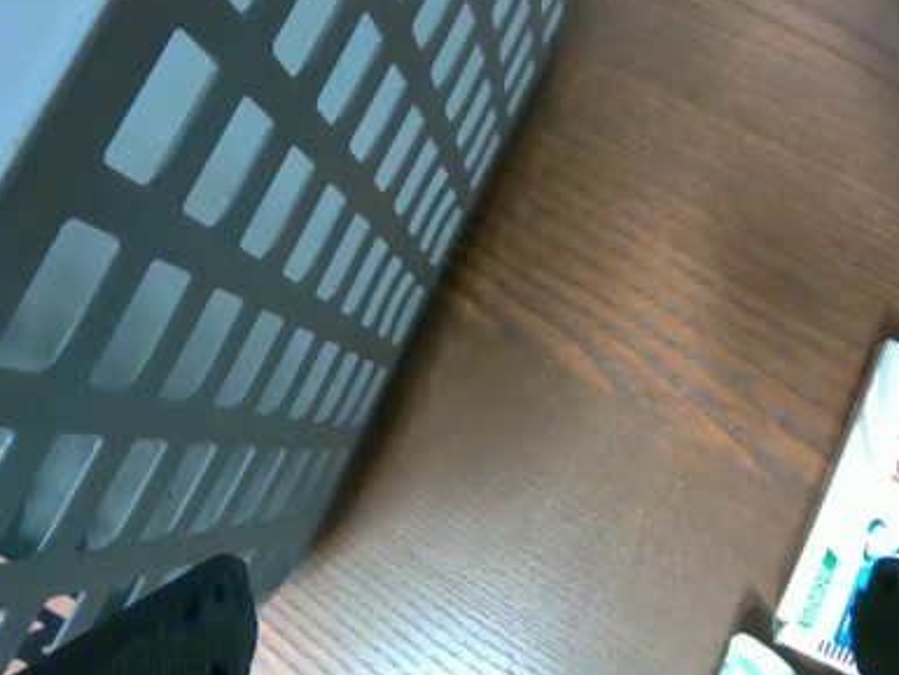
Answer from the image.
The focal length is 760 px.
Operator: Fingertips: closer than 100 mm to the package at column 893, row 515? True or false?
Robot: False
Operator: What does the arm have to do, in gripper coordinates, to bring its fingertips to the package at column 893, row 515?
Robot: Right: 135 mm / down: 121 mm / forward: 163 mm
